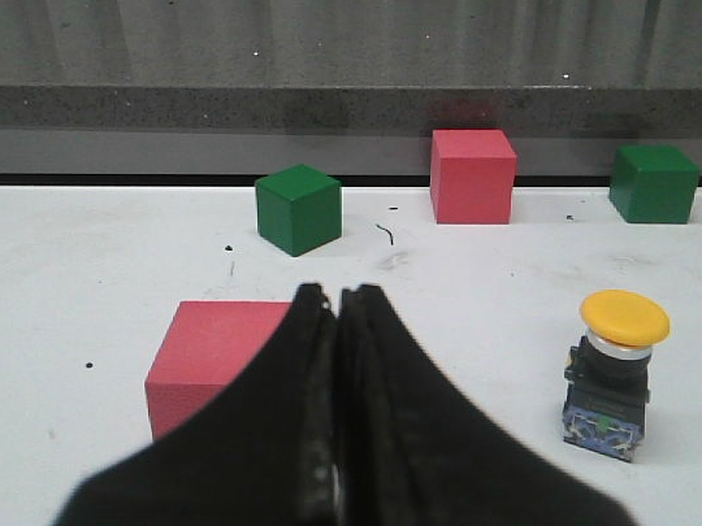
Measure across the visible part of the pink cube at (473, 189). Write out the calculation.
Real size ≈ 7.8 cm
Endpoints: (473, 130), (473, 222)
Size in pixels = 222 − 130 = 92 px
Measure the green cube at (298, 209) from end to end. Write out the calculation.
Real size ≈ 6.9 cm
Endpoints: (296, 165), (301, 252)
Size in pixels = √((301 − 296)² + (252 − 165)²) = 87 px
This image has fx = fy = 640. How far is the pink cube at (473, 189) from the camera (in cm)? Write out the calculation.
Distance = focal length × real size / size in pixels = 640 × 7.8 / 92 = 54.3 cm
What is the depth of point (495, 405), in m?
0.344
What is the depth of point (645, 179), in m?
0.502
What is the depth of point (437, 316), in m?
0.414
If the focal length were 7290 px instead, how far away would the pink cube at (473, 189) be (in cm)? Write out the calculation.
Distance = focal length × real size / size in pixels = 7290 × 7.8 / 92 = 618.1 cm
